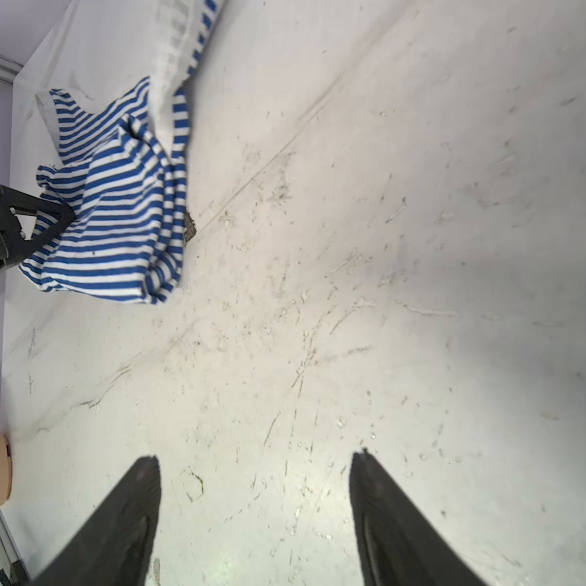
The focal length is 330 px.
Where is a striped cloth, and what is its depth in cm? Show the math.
Pixel: (121, 181)
Edges: (96, 296), (125, 93)
Size in the image = sqrt((125 - 96)**2 + (296 - 93)**2) = 205 px
Real size ~ 16.9 cm
Depth = focal length * real size / size in the image = 330 * 16.9 / 205 = 27.2 cm
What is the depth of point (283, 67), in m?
0.183
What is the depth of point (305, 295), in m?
0.170
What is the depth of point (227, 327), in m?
0.207
